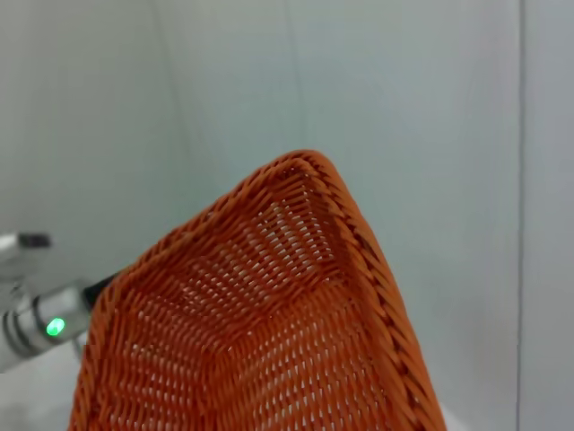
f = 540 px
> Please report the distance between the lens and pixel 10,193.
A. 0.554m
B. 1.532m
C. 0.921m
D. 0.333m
C
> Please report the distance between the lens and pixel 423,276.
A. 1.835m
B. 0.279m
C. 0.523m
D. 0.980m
C
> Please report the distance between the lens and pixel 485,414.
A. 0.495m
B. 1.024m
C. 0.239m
A
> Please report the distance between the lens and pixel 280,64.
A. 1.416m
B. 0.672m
B
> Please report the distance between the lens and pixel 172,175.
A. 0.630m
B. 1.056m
B
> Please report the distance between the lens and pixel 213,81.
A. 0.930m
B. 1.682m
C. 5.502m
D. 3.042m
A
